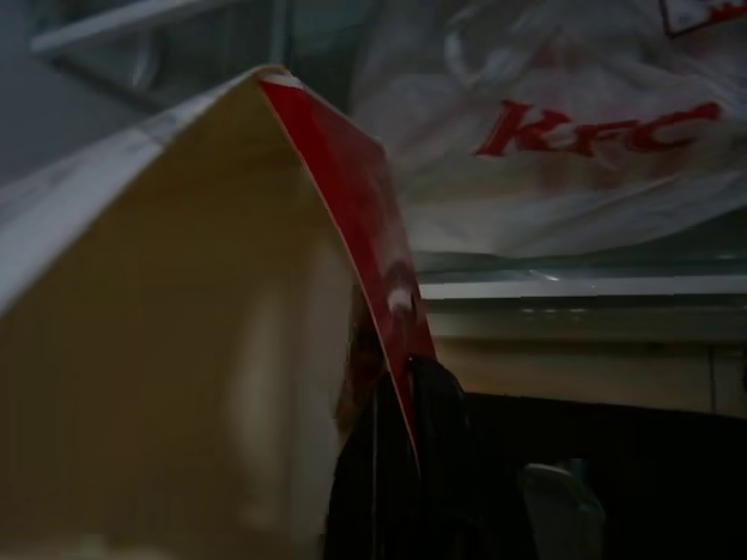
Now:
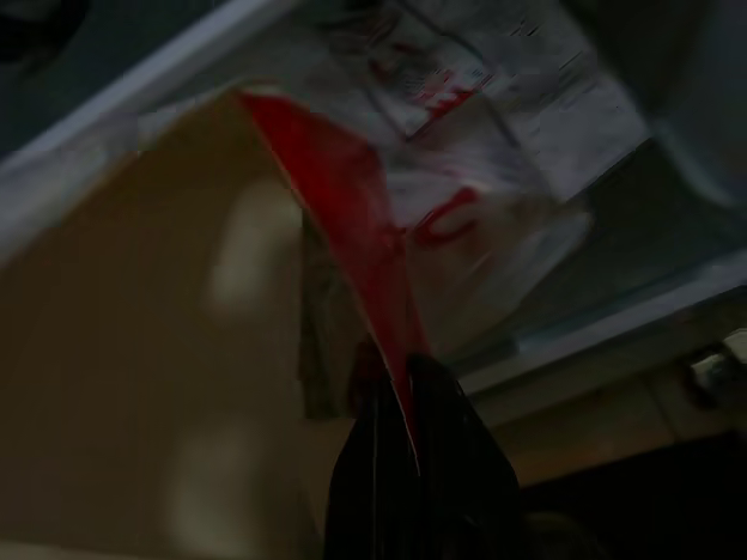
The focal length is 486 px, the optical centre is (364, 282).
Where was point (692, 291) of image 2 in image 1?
out of view
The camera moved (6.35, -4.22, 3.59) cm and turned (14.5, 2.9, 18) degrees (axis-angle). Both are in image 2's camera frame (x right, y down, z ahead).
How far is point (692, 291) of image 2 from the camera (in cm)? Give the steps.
In image 1: out of view, so can't triangulate
Depth ~ 25.5 cm
